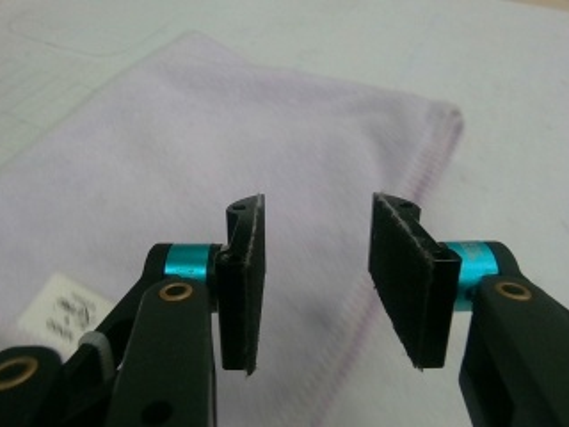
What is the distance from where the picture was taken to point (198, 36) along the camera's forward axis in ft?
1.040

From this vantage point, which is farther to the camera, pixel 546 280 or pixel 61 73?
pixel 61 73

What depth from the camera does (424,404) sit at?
0.142 meters

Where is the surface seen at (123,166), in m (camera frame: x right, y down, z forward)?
(-0.094, -0.028, 0.225)

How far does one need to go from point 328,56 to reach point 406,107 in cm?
8.0

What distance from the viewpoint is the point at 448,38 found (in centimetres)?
30.3

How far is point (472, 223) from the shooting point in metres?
0.193

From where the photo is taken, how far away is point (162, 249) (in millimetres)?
83

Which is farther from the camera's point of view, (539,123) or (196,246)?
(539,123)

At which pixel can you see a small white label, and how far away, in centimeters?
[66, 312], 16.9 centimeters

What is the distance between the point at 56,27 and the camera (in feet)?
1.108

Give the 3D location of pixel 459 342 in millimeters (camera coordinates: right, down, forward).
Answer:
(70, 51, 155)

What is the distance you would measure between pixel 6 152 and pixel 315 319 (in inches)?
8.52

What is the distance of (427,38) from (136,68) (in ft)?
0.745

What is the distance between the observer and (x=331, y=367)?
15.1 centimetres

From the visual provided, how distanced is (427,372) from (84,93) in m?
0.276

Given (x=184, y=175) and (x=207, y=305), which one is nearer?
(x=207, y=305)

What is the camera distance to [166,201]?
20.7cm
